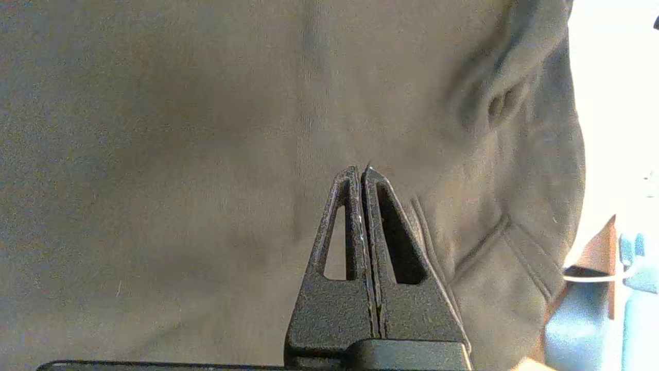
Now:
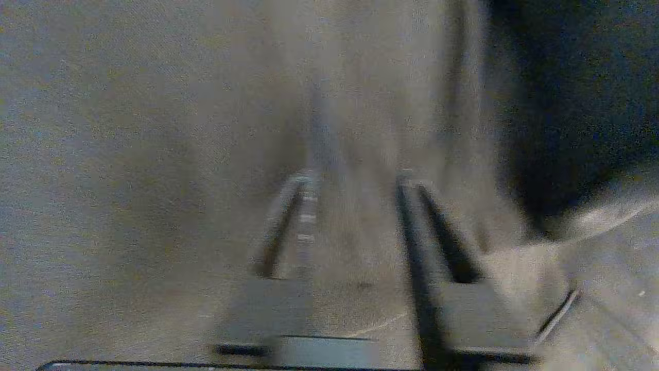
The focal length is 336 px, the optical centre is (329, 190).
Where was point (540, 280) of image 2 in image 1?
[481, 207]
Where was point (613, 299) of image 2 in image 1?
[534, 225]
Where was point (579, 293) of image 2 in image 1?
[509, 220]
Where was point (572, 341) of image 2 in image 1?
[501, 258]
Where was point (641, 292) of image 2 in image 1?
[553, 221]
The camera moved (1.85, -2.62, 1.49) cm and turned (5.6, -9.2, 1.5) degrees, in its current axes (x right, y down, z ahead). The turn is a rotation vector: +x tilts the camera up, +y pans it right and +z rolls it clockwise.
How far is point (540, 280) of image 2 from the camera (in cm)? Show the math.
In image 1: (481, 207)
Lens distortion: small
Without the rotation = (481, 207) rotated by (-5.6, 9.2, -1.5) degrees = (555, 238)
Parallax in y = 238 − 280 = -42 px
Pixels from centre = 238 − 190 = 48 px
Depth = (focal length × move down − pixels from centre × move ahead) / parallax = (336 × (-2.62) − 48 × 1.49) / (-42) = (-880.32 − 71.52) / (-42) = -951.84 / (-42) = 22.7 cm
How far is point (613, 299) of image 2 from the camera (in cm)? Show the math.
In image 1: (534, 225)
Lens distortion: small
Without the rotation = (534, 225) rotated by (-5.6, 9.2, -1.5) degrees = (623, 258)
Parallax in y = 258 − 299 = -41 px
Pixels from centre = 258 − 190 = 68 px
Depth = (focal length × move down − pixels from centre × move ahead) / parallax = (336 × (-2.62) − 68 × 1.49) / (-41) = (-880.32 − 101.32) / (-41) = -981.64 / (-41) = 23.9 cm
